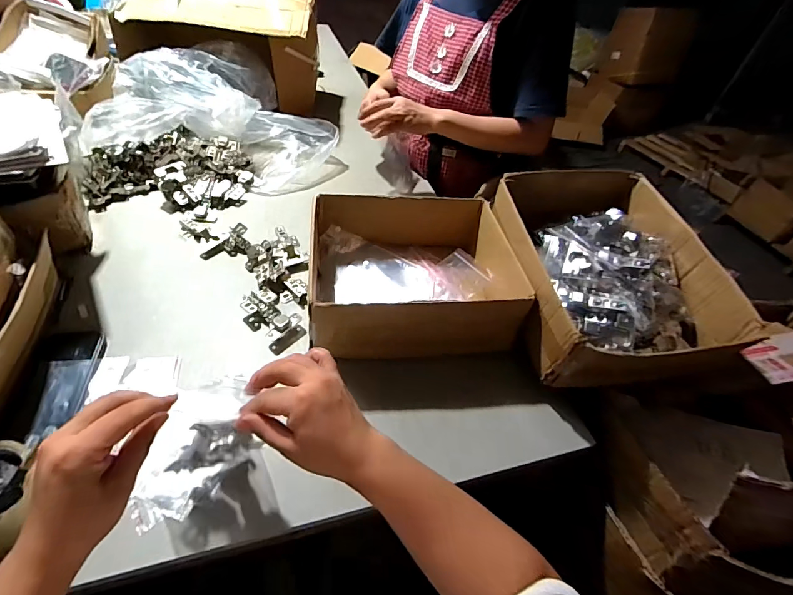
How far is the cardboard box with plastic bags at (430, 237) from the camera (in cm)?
66.0
